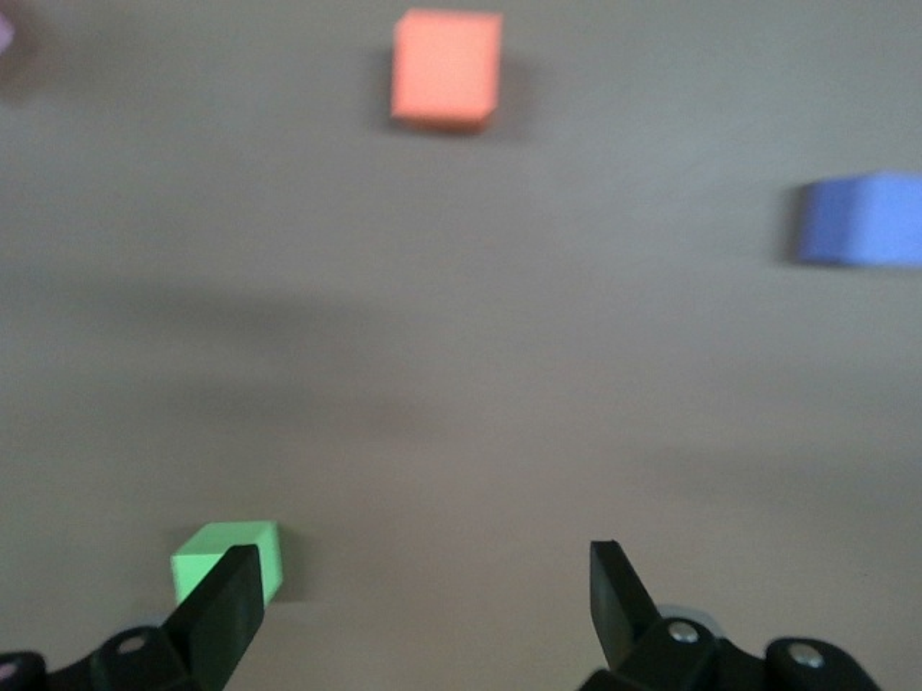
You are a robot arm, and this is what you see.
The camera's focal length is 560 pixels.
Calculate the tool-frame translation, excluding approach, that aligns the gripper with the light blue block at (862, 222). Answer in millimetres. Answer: Right: 286 mm, then up: 120 mm.
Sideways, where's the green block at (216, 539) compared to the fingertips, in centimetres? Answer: Left: 18.7 cm.
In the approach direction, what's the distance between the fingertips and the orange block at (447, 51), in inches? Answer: 8.7 in.
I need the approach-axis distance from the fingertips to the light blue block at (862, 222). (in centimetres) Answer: 22.8 cm.
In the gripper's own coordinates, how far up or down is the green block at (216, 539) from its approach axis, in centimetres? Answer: Down: 12.8 cm.
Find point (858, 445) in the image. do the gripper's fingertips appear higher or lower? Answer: Lower.
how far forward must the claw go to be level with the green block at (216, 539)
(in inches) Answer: 10.8 in.
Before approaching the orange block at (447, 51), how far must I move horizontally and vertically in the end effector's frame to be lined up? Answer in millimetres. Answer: Right: 2 mm, then up: 227 mm.
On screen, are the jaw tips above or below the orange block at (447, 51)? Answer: Below.
